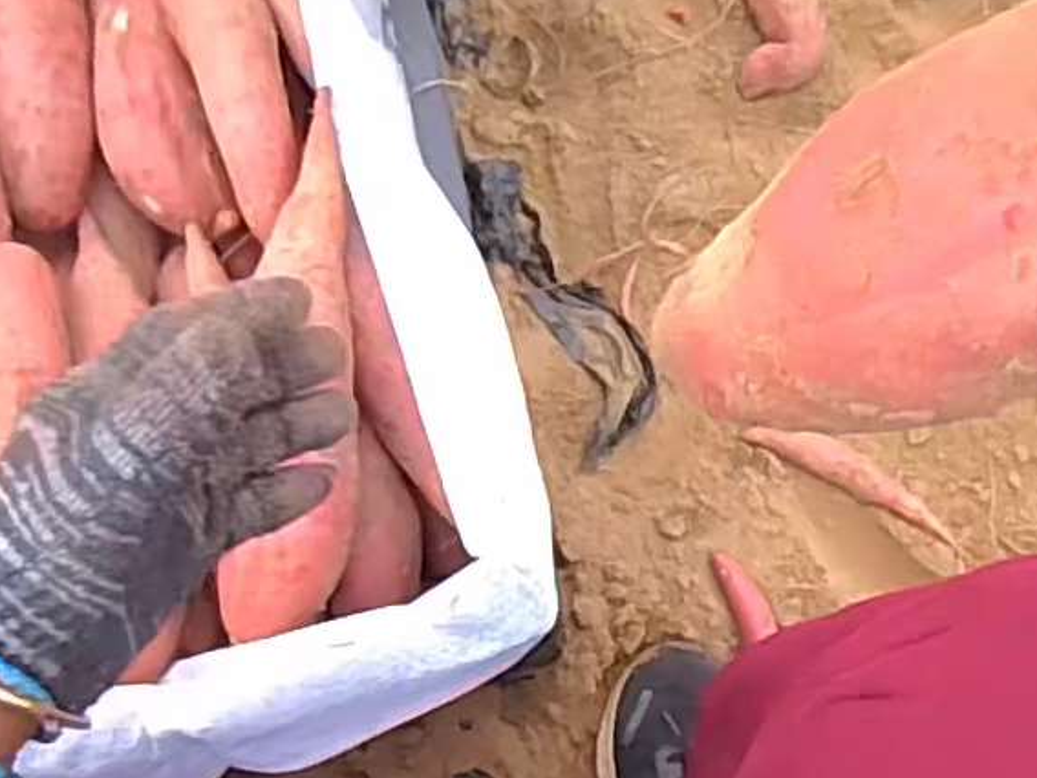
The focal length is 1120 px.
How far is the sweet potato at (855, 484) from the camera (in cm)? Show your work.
Endpoints: (744, 431), (962, 548)
Physical span ≈ 16.8 cm
Apparent span = √((962 − 744)² + (548 − 431)²) = 247 px
Distance from the camera = focal length × physical span ÷ apparent span = 1120 × 16.8 ÷ 247 = 76.2 cm
